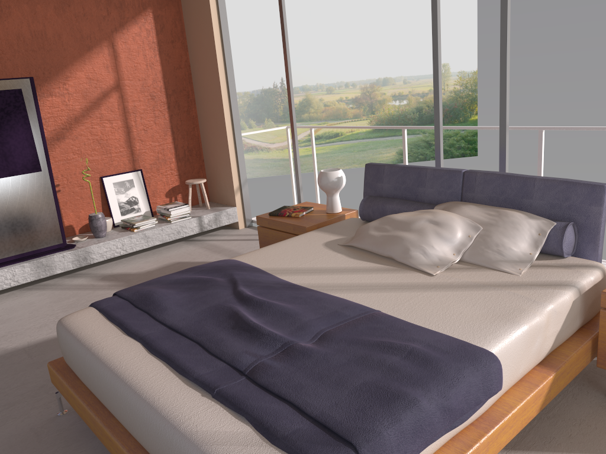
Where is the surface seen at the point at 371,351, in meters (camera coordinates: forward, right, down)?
(1.97, 0.26, 0.47)

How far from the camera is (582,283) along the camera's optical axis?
98.2 inches

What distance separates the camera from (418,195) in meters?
3.61

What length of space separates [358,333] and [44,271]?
3.68 metres

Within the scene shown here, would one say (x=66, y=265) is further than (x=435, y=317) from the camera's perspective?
Yes

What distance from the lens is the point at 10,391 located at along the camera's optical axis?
3094mm

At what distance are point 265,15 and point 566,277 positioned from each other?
68.7 ft

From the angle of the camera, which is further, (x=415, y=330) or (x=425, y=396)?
(x=415, y=330)

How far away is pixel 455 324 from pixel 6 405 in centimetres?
250

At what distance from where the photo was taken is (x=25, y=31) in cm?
490

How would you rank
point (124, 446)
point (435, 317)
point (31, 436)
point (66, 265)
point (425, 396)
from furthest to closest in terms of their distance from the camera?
point (66, 265), point (31, 436), point (435, 317), point (124, 446), point (425, 396)

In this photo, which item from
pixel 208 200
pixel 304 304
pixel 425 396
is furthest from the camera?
pixel 208 200

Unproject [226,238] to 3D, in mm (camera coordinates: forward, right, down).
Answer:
(5804, -848, 128)

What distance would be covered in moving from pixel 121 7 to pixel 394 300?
459 centimetres

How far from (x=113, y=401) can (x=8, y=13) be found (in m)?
4.25

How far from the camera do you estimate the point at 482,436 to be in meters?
1.90

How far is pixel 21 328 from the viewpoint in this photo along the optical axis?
395 centimetres

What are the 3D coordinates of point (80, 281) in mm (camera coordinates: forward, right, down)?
(4882, -2073, 504)

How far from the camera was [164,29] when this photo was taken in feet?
18.9

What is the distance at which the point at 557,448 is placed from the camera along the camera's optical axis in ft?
7.33

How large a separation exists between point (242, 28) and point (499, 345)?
21.4 m

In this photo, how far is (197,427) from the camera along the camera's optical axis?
1.69m

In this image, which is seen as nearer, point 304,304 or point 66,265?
point 304,304
